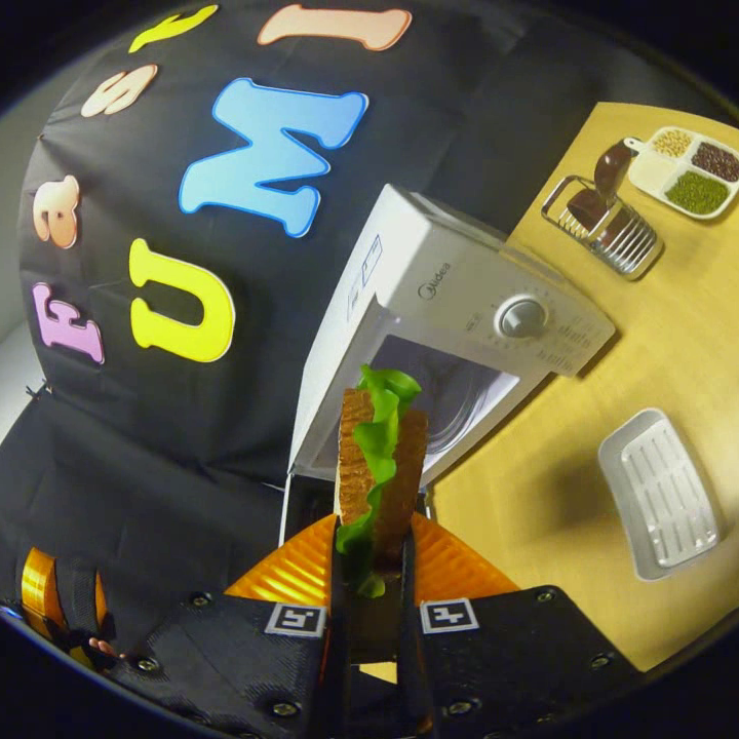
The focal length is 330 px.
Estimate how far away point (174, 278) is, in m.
0.590
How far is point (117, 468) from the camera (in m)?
0.829
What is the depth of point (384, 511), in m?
0.114
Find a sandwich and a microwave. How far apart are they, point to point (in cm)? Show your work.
Sandwich: at (364, 478), depth ≈ 12.1 cm
Microwave: at (456, 311), depth ≈ 25.1 cm
Gap across the image ≈ 12.6 cm
Depth gap = 25.1 - 12.1 = 13.0 cm
Total distance = sqrt(gap across the image^2 + depth gap^2) = sqrt(12.6^2 + 13.0^2) = 18.1 cm
